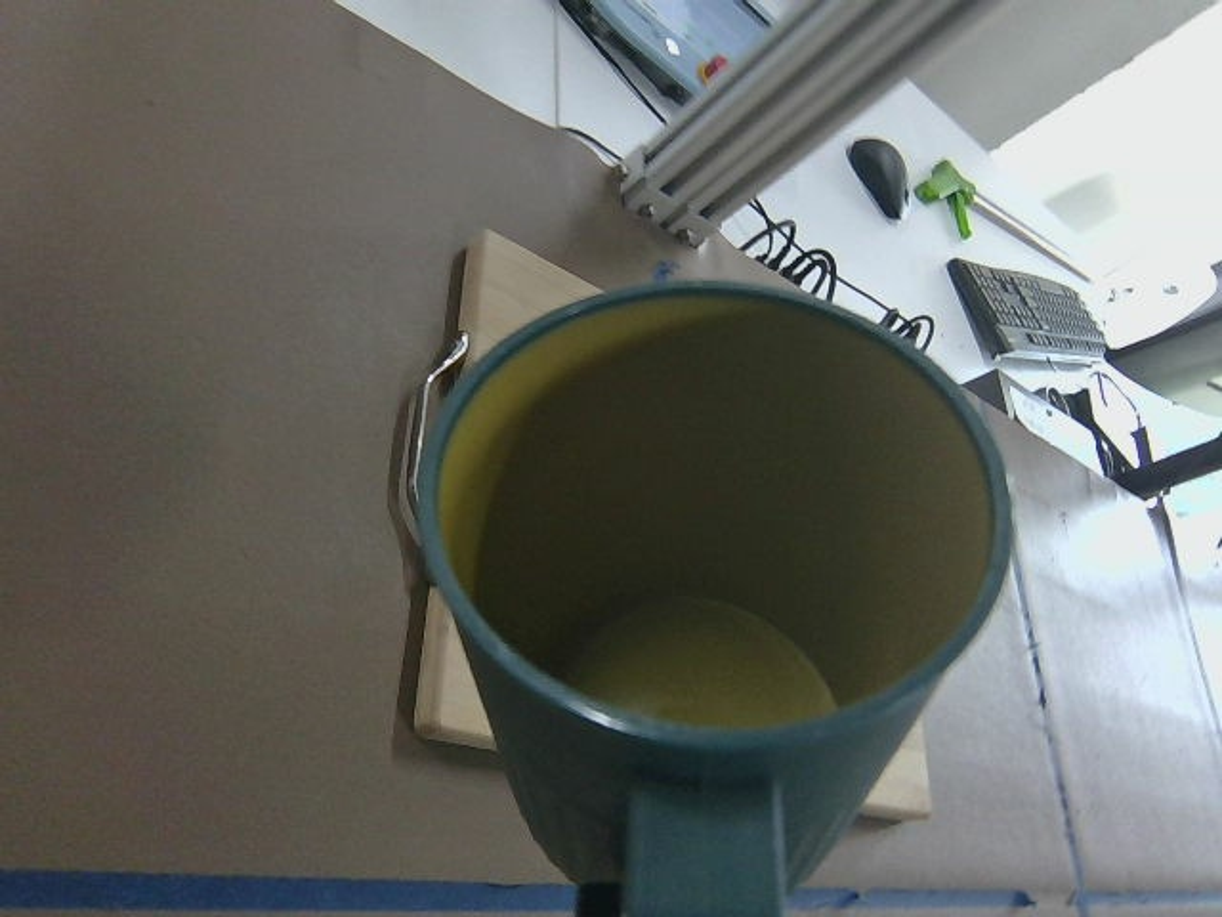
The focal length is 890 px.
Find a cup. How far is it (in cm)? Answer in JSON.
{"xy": [753, 650], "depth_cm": 17.7}
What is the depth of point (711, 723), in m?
0.170
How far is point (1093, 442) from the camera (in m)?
1.090
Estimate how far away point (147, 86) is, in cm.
35.5
